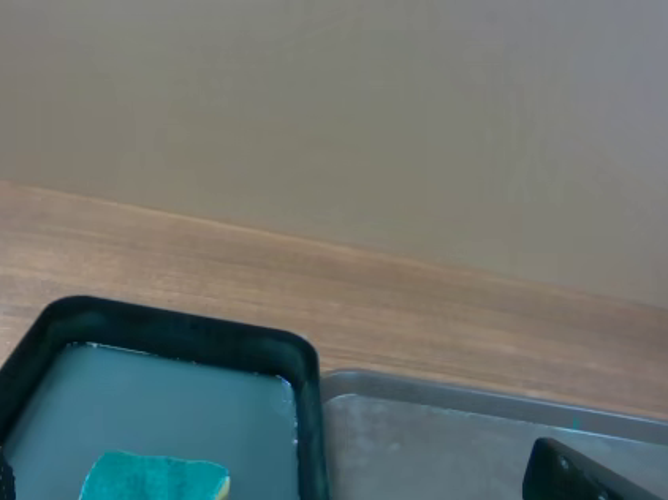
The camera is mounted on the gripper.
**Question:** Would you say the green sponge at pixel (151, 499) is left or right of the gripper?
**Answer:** Left

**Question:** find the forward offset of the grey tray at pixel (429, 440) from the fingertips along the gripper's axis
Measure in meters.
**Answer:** About 0.204 m

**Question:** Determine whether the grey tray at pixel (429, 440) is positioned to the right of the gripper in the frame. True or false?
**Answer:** True

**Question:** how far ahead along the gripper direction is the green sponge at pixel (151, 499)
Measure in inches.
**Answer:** About 4.0 in

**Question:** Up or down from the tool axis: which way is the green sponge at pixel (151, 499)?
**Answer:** Down

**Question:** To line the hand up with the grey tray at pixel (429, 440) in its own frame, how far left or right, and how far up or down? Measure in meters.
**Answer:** 0.111 m to the right, 0.182 m down

